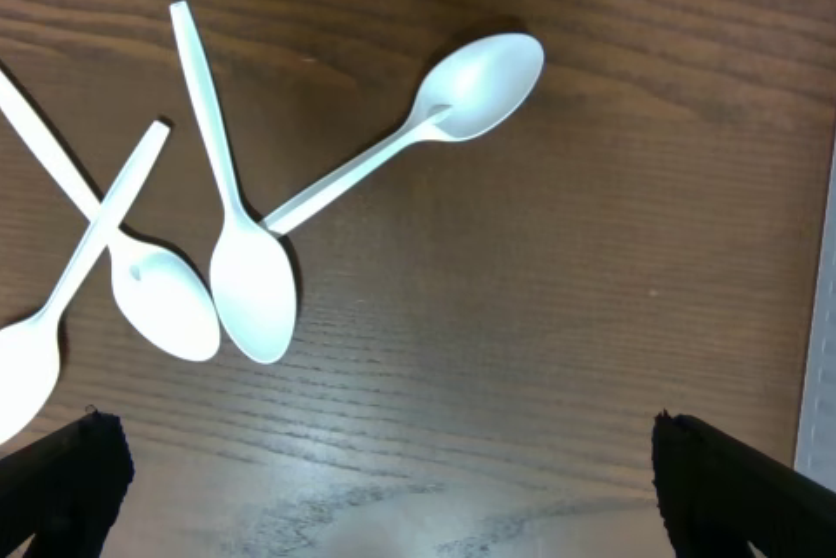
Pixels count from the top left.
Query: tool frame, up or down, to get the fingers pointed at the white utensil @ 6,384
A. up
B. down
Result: B.
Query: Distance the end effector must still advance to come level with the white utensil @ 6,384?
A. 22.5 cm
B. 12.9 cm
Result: B.
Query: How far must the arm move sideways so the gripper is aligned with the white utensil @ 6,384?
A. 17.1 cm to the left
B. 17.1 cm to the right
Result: A.
